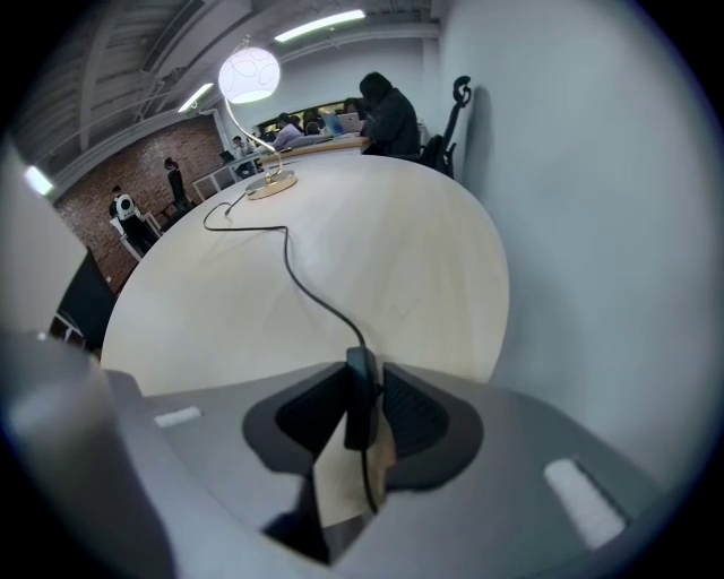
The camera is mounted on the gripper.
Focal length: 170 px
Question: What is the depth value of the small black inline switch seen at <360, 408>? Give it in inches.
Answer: 3.7

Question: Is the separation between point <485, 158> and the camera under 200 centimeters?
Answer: yes

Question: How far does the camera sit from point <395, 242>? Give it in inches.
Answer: 8.0

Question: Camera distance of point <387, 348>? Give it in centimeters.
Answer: 12.4

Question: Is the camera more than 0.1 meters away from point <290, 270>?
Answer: yes

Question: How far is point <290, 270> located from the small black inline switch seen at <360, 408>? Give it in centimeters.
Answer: 14.9

